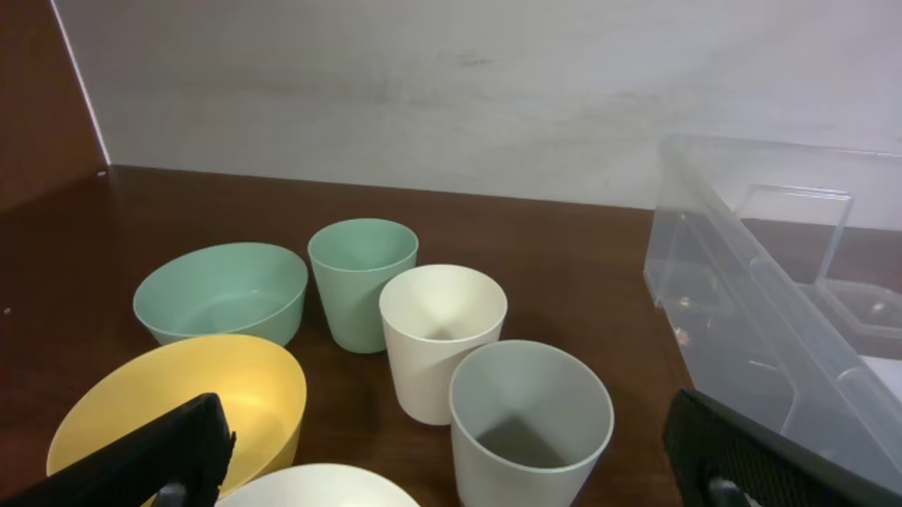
Starting at the middle of the photo, does the path to the container seen at (809, 323) head away from or towards the left border?
Options: away from | towards
Answer:
away from
Would the part of the container seen at (809, 323) survive a crop that discards the right half of the image?
Options: no | yes
Answer:
no
